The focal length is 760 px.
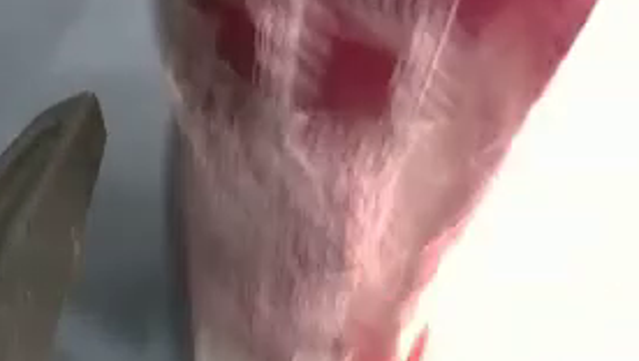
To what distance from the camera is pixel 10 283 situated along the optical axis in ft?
0.30

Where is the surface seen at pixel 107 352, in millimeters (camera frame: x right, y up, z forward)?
(-56, -46, 205)

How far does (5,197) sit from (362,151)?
46 mm

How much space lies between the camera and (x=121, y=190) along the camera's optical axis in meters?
0.23

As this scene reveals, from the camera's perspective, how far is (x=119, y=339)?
8.14 inches

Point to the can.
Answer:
(346, 72)

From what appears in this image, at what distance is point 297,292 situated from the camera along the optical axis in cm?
13.5

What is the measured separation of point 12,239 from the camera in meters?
0.09

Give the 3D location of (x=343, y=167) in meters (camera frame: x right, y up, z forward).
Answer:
(0.003, 0.002, 0.105)

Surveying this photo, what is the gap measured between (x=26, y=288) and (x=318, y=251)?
0.149 feet

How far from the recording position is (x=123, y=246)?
22.1 cm

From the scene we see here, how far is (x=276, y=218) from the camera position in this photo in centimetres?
11.7

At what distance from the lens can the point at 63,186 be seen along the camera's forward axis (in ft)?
0.35
